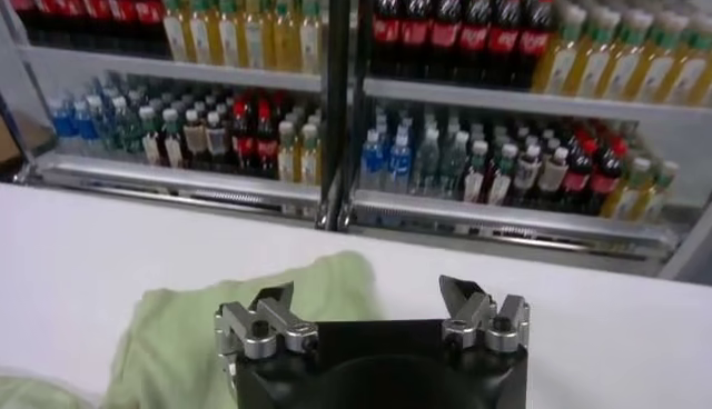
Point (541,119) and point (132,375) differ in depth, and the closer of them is point (132,375).
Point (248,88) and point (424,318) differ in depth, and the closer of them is point (424,318).
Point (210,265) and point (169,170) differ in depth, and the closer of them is point (210,265).
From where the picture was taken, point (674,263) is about 945 millimeters away.
